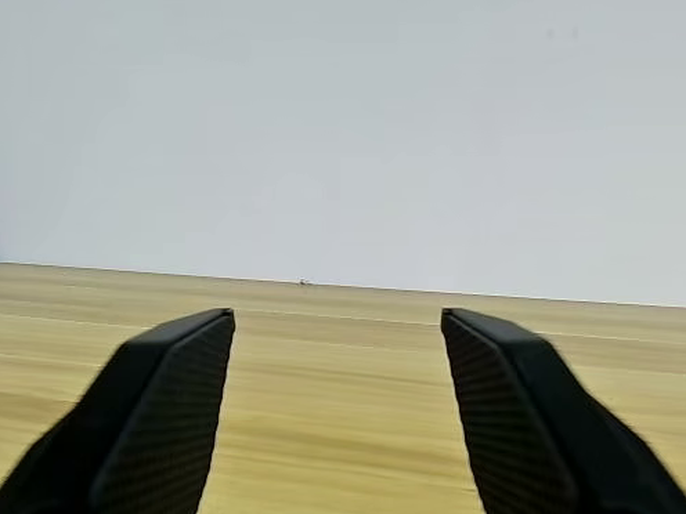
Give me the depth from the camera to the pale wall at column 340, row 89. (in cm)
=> 68.4 cm
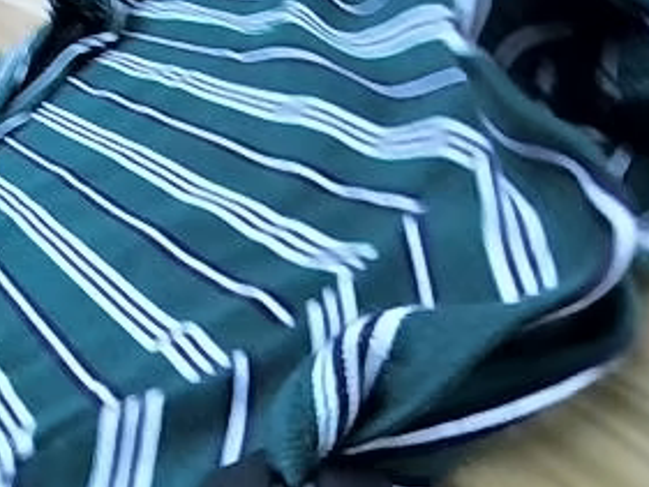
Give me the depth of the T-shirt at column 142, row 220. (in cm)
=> 19.0 cm
